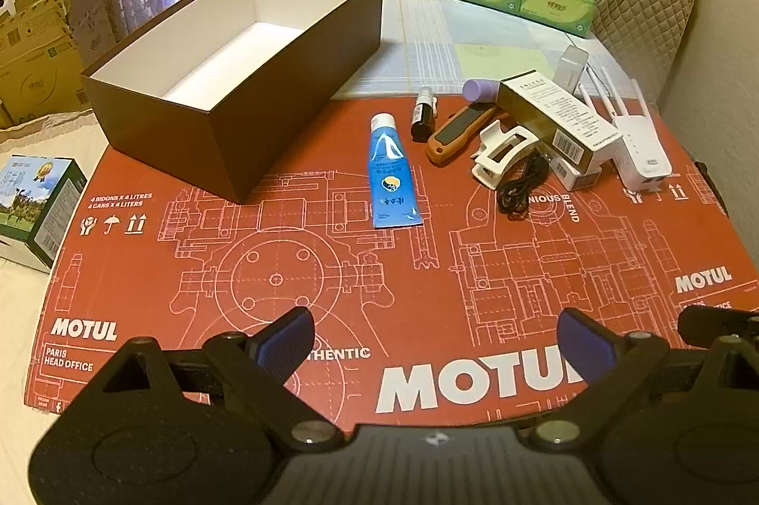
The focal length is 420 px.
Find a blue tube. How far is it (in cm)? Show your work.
Pixel: (391, 170)
Edges: (368, 172), (410, 168)
Size in the image = √((410 − 368)² + (172 − 168)²) = 42 px
True size ≈ 4.3 cm
Distance from the camera = focal length × true size ÷ size in the image = 420 × 4.3 ÷ 42 = 43.0 cm
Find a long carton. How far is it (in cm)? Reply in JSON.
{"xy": [559, 119], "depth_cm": 42.0}
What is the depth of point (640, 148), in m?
0.439
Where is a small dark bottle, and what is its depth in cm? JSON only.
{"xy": [423, 117], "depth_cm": 46.3}
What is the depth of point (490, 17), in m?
0.698
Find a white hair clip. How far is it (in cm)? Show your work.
Pixel: (503, 156)
Edges: (480, 132), (513, 165)
Size in the image = √((513 − 480)² + (165 − 132)²) = 47 px
True size ≈ 5.0 cm
Distance from the camera = focal length × true size ÷ size in the image = 420 × 5.0 ÷ 47 = 44.7 cm
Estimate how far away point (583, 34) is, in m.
0.678
